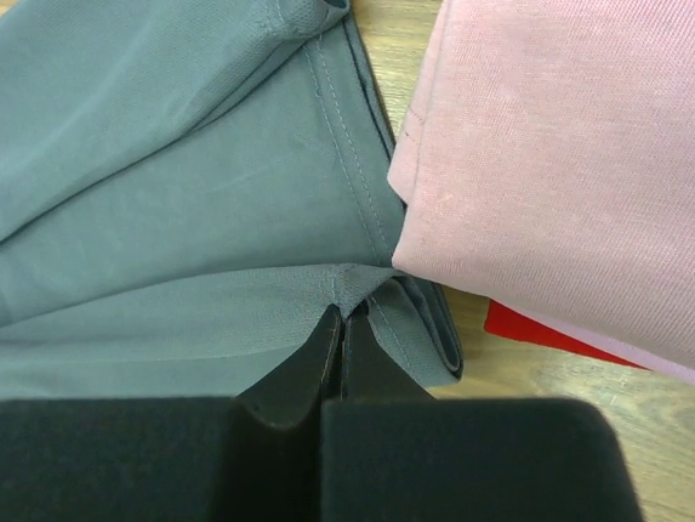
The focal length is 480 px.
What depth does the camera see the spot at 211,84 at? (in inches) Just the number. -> 7.8
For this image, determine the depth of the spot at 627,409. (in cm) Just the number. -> 17.2
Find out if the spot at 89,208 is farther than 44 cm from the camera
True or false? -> false
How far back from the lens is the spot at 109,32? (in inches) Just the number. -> 8.6
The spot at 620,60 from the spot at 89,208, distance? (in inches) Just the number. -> 10.0
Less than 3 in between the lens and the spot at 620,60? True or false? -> false
